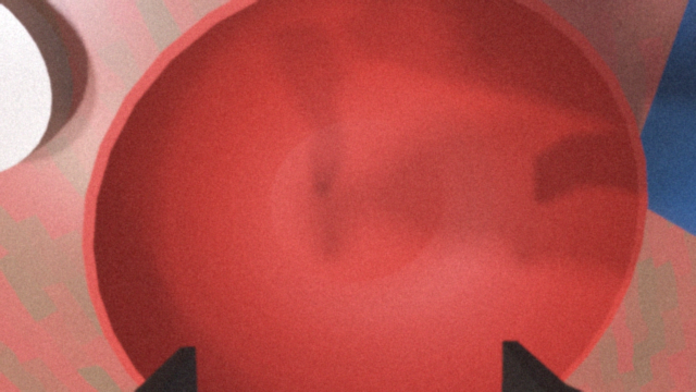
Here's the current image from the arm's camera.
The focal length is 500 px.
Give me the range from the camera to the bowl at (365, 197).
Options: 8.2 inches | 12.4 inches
8.2 inches
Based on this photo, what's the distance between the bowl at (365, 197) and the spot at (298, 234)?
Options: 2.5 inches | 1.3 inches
1.3 inches
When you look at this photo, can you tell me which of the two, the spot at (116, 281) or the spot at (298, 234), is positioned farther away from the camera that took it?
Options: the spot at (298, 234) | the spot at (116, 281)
the spot at (298, 234)
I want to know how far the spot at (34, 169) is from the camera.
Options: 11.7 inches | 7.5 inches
7.5 inches
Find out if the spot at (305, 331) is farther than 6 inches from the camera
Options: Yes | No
Yes
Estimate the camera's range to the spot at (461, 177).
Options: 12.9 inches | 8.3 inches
8.3 inches
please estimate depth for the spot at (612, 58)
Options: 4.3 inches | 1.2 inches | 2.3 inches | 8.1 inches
8.1 inches
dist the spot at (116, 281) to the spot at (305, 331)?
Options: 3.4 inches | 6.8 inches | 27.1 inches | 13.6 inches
3.4 inches
